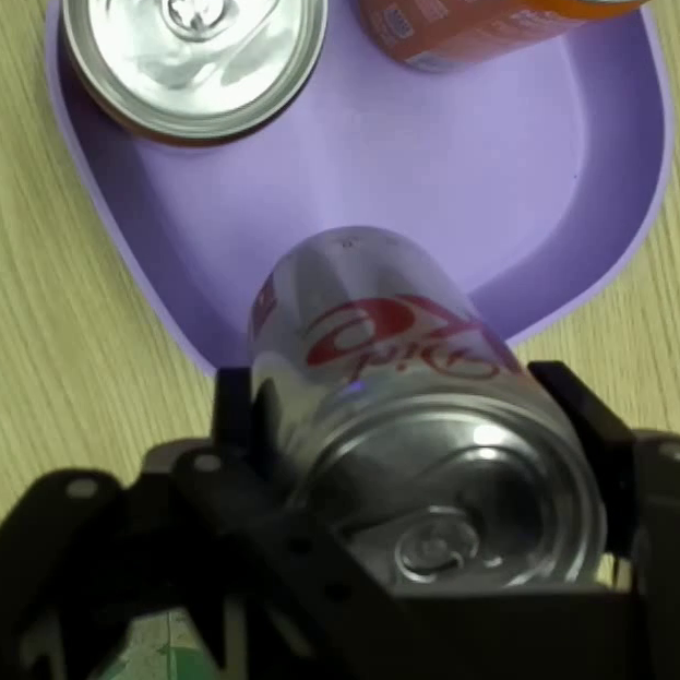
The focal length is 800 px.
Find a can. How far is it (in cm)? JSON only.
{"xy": [197, 14], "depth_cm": 16.5}
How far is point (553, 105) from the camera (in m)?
0.288
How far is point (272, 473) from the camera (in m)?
0.136
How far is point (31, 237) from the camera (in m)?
0.273
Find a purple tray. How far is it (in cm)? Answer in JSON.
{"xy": [502, 159], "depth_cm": 29.0}
